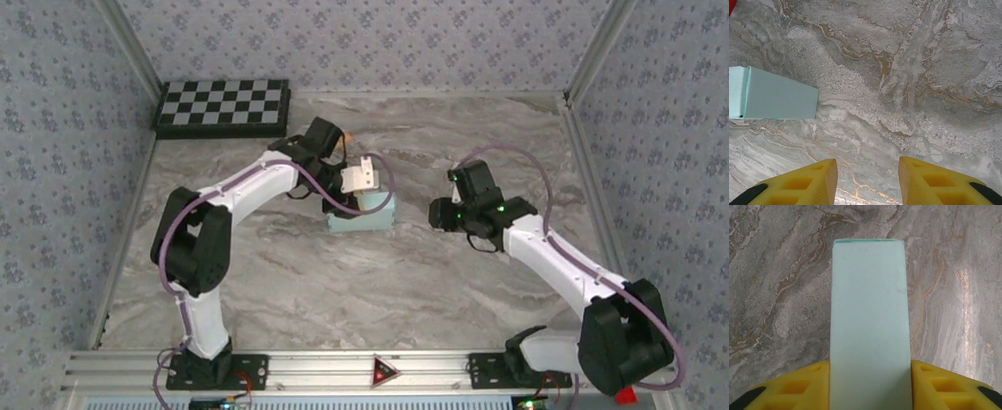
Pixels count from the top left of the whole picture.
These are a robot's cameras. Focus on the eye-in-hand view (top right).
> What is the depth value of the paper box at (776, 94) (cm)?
15.7
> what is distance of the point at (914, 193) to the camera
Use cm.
6.6
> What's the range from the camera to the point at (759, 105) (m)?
0.142
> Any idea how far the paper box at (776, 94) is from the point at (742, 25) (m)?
0.209
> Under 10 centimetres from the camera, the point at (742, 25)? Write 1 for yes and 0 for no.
0
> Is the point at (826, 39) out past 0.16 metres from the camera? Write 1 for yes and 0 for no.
1
